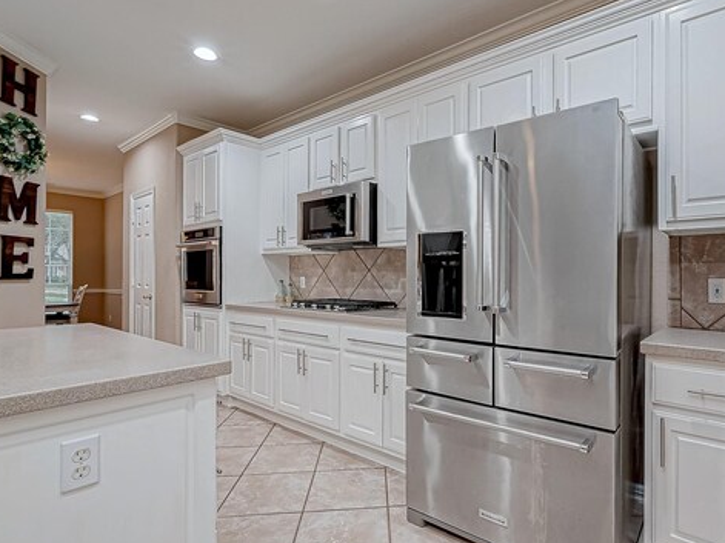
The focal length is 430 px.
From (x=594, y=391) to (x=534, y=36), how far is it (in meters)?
1.80

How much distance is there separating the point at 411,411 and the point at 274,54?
2.74m

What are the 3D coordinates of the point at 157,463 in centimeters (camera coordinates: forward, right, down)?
(116, -52, 49)

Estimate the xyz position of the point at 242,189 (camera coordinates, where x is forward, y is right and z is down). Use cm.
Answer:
(412, -109, -75)

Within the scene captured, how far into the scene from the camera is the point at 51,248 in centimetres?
875

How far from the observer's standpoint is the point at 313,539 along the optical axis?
2.00m

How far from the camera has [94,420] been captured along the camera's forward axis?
1.06 metres

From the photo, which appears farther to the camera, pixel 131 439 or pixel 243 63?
pixel 243 63

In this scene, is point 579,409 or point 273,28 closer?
point 579,409

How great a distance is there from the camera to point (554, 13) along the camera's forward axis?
2.50 metres

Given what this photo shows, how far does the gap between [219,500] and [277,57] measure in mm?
2993

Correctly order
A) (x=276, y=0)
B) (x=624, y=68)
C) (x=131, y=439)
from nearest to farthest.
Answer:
(x=131, y=439)
(x=624, y=68)
(x=276, y=0)

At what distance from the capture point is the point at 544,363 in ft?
5.35

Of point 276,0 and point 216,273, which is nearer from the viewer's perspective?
point 276,0

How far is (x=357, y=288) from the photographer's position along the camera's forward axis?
3.71 m

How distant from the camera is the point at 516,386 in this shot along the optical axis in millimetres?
1709

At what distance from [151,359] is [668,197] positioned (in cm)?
206

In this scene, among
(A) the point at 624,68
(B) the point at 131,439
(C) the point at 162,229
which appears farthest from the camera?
(C) the point at 162,229

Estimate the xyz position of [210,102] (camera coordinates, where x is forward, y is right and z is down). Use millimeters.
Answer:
(4308, -1439, -1619)

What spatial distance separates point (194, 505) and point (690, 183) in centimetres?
214

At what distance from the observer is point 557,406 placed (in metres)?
1.60

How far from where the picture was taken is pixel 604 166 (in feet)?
4.92

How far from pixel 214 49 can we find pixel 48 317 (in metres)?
5.51
